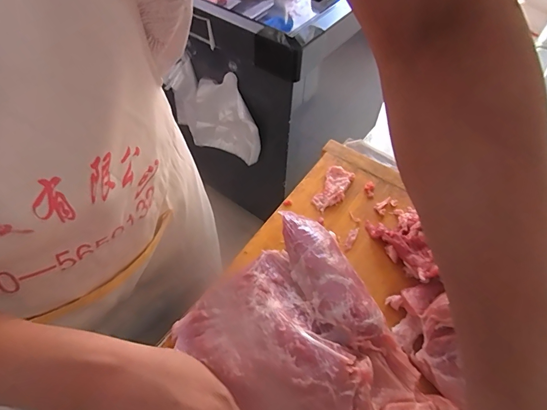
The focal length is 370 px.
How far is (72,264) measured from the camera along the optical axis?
32.9 cm

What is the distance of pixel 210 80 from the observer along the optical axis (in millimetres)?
1017

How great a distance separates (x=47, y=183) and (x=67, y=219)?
0.123 ft

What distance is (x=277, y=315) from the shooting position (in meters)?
0.36

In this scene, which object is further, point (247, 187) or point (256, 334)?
point (247, 187)

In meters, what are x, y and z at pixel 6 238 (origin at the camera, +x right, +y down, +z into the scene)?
(-0.182, 0.023, 0.253)

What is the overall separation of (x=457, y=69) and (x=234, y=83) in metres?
0.83

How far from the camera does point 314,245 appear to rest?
1.368ft

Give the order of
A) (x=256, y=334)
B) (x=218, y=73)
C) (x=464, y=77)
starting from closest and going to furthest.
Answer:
(x=464, y=77), (x=256, y=334), (x=218, y=73)

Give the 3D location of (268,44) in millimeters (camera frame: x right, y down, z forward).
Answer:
(-10, -364, 834)

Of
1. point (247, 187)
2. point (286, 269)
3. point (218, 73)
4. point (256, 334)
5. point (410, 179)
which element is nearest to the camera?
point (410, 179)

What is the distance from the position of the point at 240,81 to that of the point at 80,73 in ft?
2.64

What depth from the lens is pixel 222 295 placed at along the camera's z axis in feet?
1.33

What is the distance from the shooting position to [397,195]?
1.767ft

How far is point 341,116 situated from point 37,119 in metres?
1.64

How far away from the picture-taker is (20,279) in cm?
30.8

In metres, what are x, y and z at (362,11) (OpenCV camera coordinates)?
(0.054, -0.119, 0.224)

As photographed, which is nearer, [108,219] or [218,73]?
[108,219]

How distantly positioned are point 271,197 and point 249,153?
21.6 cm

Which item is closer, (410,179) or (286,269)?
(410,179)

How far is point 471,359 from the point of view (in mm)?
215

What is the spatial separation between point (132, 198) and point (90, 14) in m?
0.17

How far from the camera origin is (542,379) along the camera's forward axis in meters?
0.18
